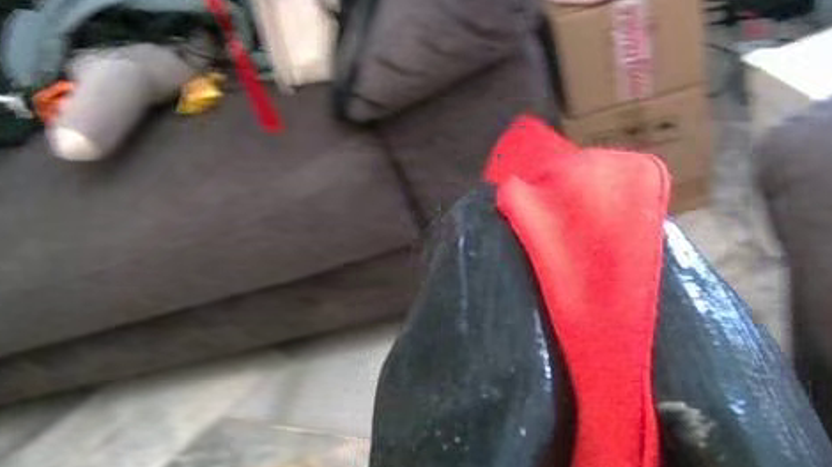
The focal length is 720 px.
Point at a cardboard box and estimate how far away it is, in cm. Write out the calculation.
Pixel: (632, 48)
Edge pixels: (560, 59), (701, 23)
Size in pixels = √((701 − 560)² + (59 − 23)²) = 146 px
Actual size ≈ 21.3 cm
Distance = focal length × actual size ÷ size in pixels = 720 × 21.3 ÷ 146 = 105.0 cm
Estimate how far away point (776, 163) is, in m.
0.48
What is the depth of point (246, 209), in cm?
94.2
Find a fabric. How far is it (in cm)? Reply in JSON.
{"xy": [585, 211], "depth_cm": 6.8}
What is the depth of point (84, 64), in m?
1.01
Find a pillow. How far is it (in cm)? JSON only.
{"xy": [459, 7], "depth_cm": 83.6}
